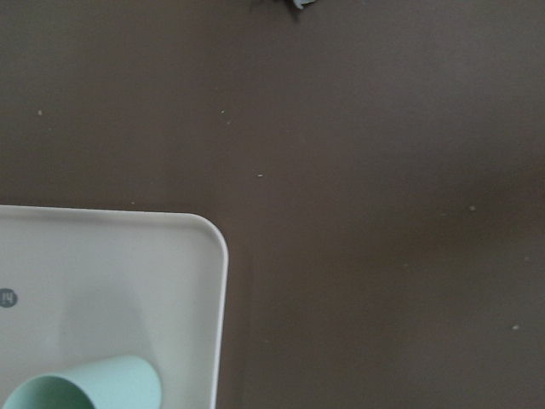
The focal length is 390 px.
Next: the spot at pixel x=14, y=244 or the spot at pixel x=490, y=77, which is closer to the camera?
spot at pixel x=490, y=77
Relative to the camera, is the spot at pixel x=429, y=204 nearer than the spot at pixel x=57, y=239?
yes
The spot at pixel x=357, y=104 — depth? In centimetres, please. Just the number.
29.2
